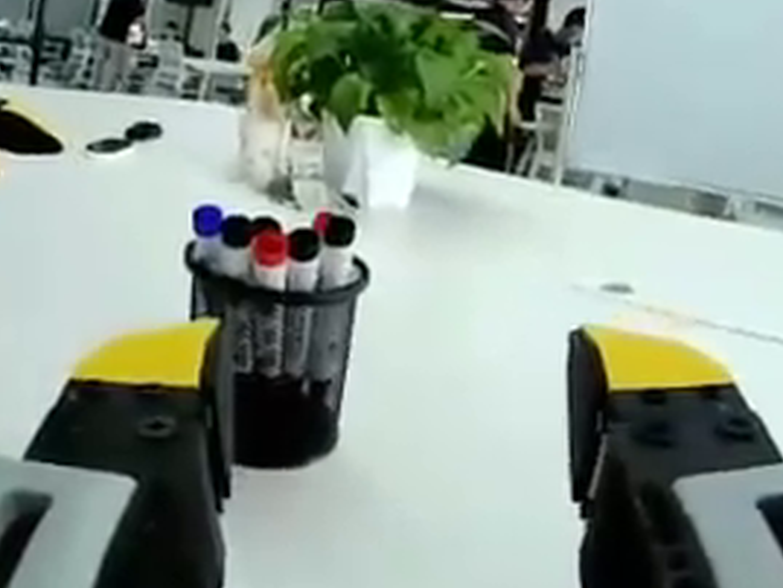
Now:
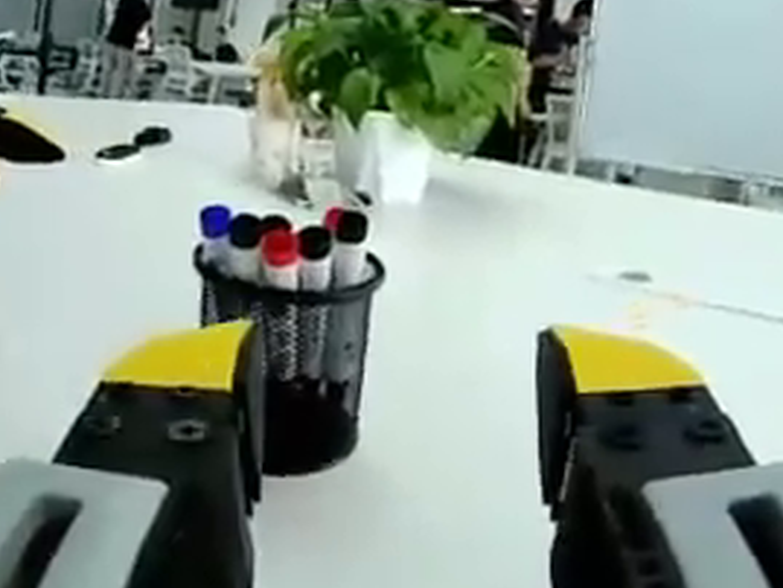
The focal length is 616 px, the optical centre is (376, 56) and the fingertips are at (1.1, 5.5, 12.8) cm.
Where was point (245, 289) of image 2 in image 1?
[235, 288]
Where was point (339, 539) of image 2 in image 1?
[318, 534]
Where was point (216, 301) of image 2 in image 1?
[205, 298]
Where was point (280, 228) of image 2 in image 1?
[270, 229]
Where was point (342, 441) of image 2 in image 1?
[322, 437]
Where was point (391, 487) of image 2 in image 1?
[373, 485]
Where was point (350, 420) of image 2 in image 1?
[331, 418]
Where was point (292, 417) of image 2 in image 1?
[267, 414]
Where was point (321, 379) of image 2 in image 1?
[304, 378]
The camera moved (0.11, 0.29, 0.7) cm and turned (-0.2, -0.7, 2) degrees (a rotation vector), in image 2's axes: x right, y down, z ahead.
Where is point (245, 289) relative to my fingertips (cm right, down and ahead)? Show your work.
In image 1: (235, 288)
Lens distortion: too large to triangulate
Depth by eye ≈ 23.4 cm
Right of the camera ≈ -5.3 cm
Down from the camera ≈ 9.5 cm
Offset = (right, down, depth) − fingertips = (-5.3, 9.5, 23.4) − (1.1, 5.5, 12.8) = (-6.4, 4.0, 10.6) cm
Between the fingers? no
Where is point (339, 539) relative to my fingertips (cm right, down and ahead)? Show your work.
In image 1: (318, 534)
Lens distortion: too large to triangulate
Depth by eye ≈ 18.8 cm
Right of the camera ≈ -1.5 cm
Down from the camera ≈ 19.2 cm
Offset = (right, down, depth) − fingertips = (-1.5, 19.2, 18.8) − (1.1, 5.5, 12.8) = (-2.6, 13.7, 6.0) cm
Between the fingers? no
